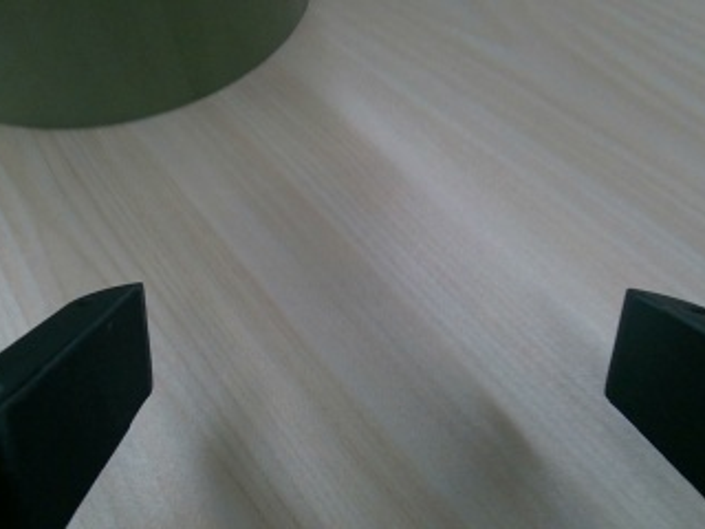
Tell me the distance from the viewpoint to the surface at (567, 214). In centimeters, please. 15.3 centimeters.
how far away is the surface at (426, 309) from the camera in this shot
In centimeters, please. 13.7 centimeters.
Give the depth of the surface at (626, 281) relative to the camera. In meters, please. 0.142 meters.
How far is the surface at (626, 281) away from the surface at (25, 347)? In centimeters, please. 14.7 centimeters.
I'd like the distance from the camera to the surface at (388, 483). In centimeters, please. 11.5 centimeters.
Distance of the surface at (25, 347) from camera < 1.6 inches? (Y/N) N.
